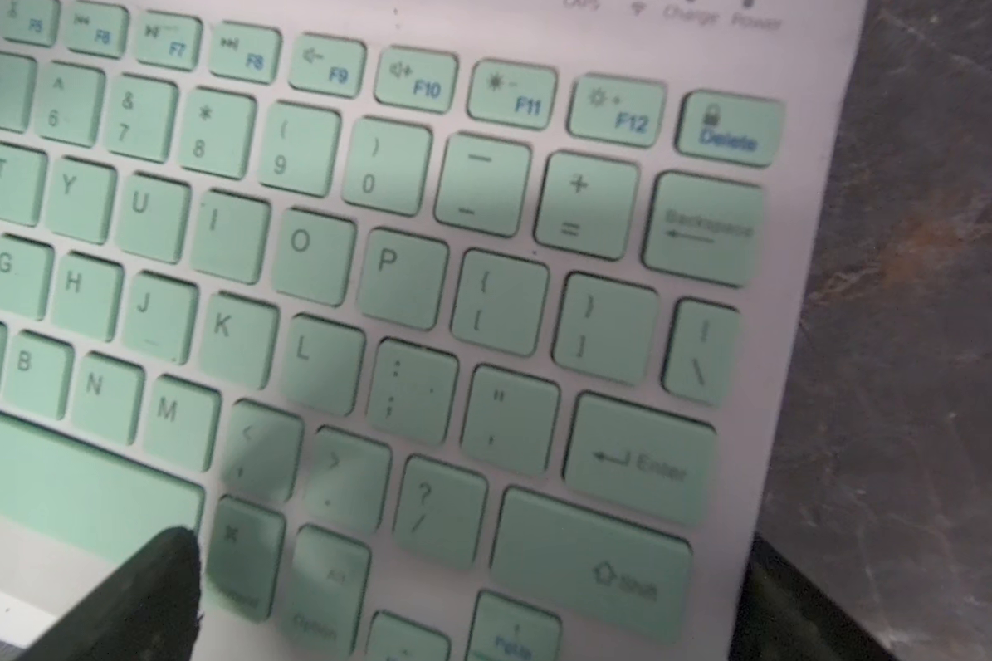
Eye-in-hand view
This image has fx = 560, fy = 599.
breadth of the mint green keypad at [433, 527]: 1.4 cm.
